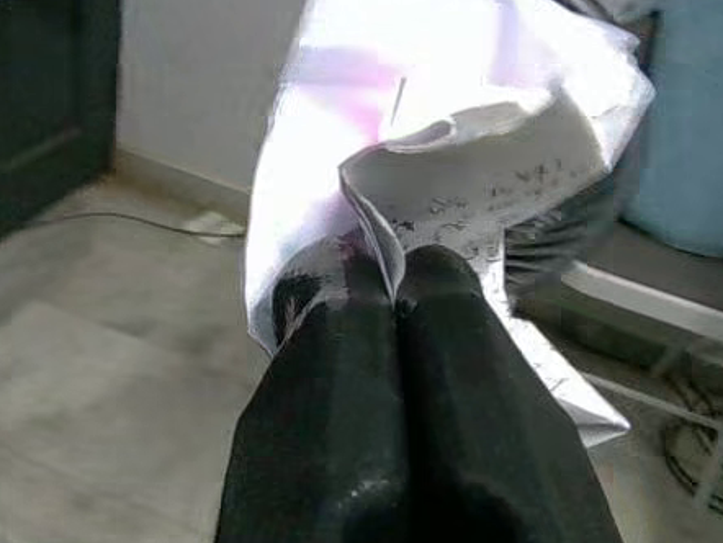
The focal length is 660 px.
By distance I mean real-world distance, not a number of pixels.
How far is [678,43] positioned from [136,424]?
3.225 feet

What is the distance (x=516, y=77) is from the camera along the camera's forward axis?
105 mm

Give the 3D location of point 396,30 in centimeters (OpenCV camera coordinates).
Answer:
(0.6, -4.0, 11.0)

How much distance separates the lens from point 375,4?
112 millimetres

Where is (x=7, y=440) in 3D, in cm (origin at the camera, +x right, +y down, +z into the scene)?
(-49.5, 23.6, 91.6)

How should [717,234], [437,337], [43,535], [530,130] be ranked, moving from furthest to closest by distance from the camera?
[717,234], [43,535], [530,130], [437,337]

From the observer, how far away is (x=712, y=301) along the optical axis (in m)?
0.925

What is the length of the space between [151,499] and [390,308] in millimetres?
930

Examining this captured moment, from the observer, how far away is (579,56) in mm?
103

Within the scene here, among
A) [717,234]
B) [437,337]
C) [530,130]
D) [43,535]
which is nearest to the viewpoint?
[437,337]

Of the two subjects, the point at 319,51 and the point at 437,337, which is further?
the point at 319,51

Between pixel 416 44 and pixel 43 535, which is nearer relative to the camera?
pixel 416 44

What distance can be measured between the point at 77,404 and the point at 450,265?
1011mm

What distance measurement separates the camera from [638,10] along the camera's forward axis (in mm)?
1061

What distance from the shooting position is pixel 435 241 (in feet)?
0.349

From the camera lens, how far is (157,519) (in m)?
0.893

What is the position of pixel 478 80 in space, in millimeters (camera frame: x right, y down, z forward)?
(19, -30, 106)

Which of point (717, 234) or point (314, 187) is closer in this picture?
point (314, 187)

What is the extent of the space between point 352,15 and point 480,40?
23mm

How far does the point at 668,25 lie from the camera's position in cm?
101.6

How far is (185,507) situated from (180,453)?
0.081 m

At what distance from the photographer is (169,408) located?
101.1 cm
